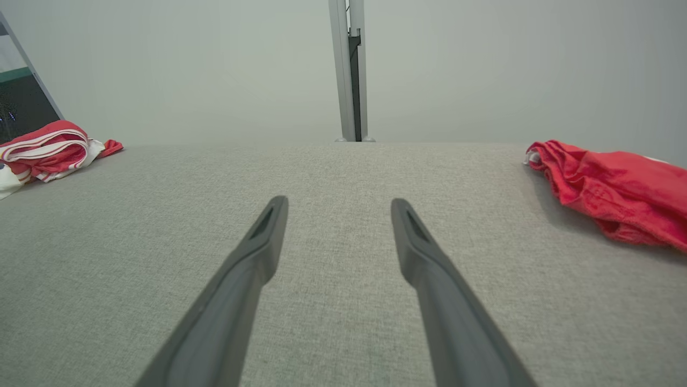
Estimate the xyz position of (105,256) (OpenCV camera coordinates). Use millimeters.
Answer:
(-223, 62, 240)

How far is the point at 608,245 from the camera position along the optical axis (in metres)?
0.199

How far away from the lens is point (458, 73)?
1.972ft

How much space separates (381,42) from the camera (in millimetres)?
597

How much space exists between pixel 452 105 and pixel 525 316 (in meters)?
0.580

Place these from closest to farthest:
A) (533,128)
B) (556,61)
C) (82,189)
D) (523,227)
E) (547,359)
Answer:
(547,359), (523,227), (82,189), (556,61), (533,128)

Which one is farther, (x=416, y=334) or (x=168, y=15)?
(x=168, y=15)

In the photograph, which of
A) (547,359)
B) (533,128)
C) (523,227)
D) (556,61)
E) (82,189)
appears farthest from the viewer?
(533,128)

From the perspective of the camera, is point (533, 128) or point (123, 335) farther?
point (533, 128)

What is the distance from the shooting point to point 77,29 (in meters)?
0.694

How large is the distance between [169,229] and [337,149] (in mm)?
243

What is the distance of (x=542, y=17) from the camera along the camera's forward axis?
51.1 centimetres

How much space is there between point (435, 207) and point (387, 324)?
127 mm

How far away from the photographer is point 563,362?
0.458ft

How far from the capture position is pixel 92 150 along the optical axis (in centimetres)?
46.9

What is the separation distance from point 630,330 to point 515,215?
0.110m

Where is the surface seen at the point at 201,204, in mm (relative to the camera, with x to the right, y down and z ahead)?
(-159, 16, 296)

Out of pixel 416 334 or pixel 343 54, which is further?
pixel 343 54

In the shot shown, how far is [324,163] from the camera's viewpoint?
13.99 inches

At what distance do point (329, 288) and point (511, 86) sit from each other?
0.641m

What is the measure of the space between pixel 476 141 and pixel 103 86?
3.639ft

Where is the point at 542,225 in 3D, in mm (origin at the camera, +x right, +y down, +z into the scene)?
(174, 31, 224)

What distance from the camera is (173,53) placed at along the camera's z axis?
0.689 meters
